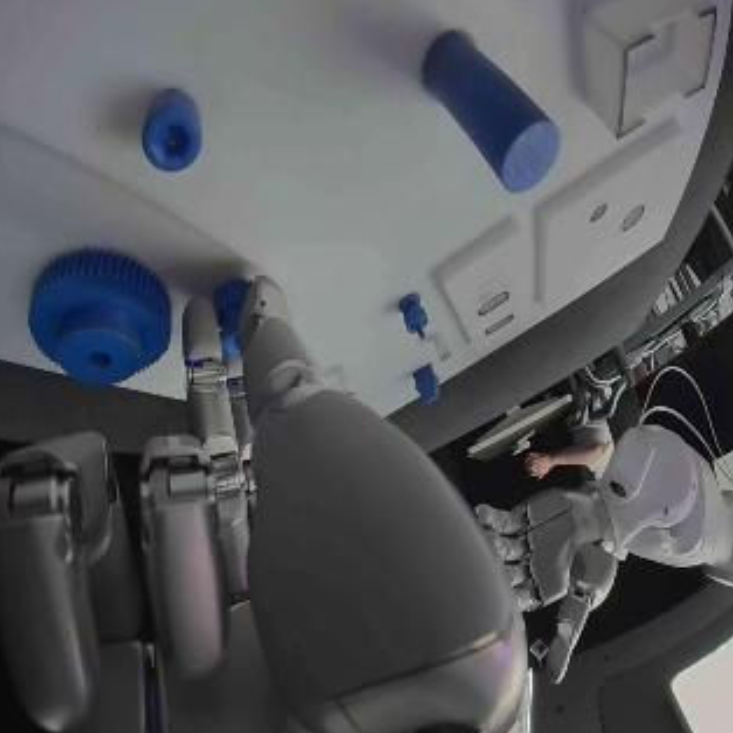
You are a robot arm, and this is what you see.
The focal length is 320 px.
Q: Let me know the depth of the toothed blue gear near (99, 313). (Unit: centimeters)
A: 8.6
Q: How much distance lies between the toothed blue gear near (99, 313) and the surface at (594, 405), point to point in centimeters?
A: 157.5
Q: distance camera the surface at (566, 257)
(Unit: centimeters)
A: 19.8
Q: The surface at (313, 122) is how far from the camera in centimeters?
A: 7.9
Q: Depth ordering question: the surface at (66, 246) in front of the surface at (594, 405) relative to the camera? Write 1 for yes and 0 for no.
A: 1
Q: Which of the surface at (482, 367) or the surface at (355, 206) is the shorter distance from the camera?
A: surface at (355, 206)
Q: Determine whether the surface at (573, 316) is positioned at a distance of less than 22 cm from the camera. Write 1 for yes and 0 for no.
A: 0
Q: Please give distance of the surface at (482, 367) from the surface at (566, 257). (Unit: centimeters)
A: 17.4
